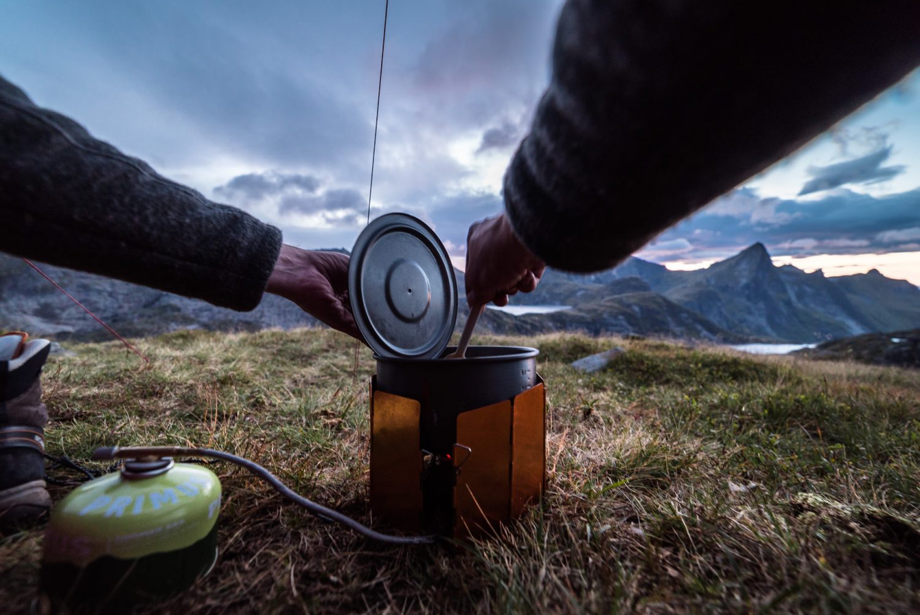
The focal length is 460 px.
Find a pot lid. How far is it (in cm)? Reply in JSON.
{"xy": [403, 287], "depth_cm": 45.0}
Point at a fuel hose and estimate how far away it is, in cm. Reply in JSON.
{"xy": [264, 477], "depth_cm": 37.0}
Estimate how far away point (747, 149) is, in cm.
23.2
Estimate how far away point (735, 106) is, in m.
0.22
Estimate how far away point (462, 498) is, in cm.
36.8
